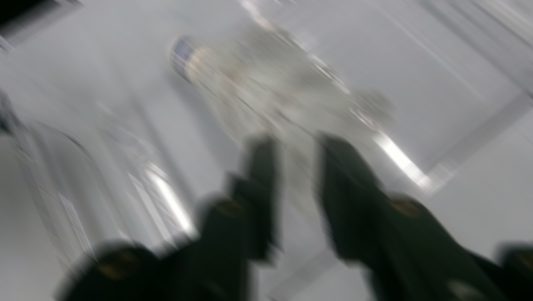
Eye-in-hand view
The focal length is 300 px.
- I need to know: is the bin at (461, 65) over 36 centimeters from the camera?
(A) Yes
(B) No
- (B)
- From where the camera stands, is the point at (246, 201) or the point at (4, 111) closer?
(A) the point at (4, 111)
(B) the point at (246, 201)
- (B)
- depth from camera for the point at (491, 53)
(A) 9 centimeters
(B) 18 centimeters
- (B)
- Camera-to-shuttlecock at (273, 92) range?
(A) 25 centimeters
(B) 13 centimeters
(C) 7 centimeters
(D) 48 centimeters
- (B)
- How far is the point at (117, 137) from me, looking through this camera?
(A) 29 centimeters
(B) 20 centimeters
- (B)
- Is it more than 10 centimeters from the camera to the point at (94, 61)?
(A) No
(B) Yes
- (B)
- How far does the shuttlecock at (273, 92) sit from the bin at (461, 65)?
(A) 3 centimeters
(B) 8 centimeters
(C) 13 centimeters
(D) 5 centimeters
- (C)
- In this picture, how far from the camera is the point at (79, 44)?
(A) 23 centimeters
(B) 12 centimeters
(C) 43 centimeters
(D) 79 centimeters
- (A)
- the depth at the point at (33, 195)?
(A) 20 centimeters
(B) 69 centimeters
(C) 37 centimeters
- (A)
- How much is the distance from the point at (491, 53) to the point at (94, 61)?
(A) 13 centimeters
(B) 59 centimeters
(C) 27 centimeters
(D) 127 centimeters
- (C)
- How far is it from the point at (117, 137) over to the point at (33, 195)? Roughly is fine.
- 7 centimeters
